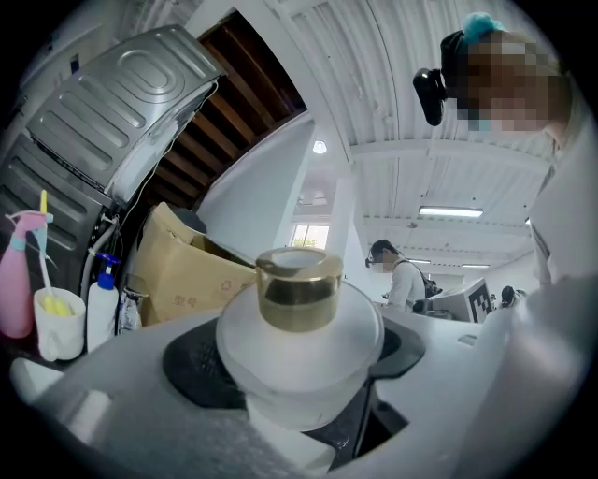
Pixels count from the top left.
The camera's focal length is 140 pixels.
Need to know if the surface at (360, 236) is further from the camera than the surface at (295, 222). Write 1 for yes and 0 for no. 0
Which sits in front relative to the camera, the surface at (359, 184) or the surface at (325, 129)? surface at (325, 129)
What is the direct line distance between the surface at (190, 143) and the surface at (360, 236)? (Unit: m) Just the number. 3.92
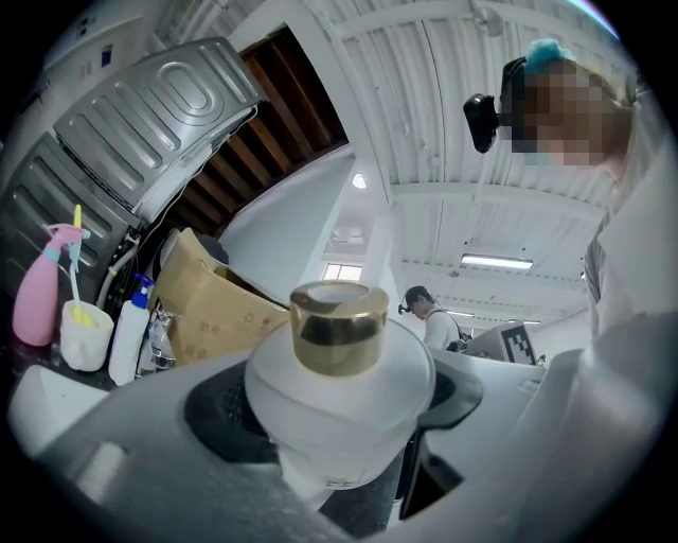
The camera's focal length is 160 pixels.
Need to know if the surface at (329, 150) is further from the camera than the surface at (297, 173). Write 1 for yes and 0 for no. 0
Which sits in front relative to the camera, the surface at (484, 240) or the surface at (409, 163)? surface at (409, 163)
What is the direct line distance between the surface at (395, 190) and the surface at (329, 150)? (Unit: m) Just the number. 0.90
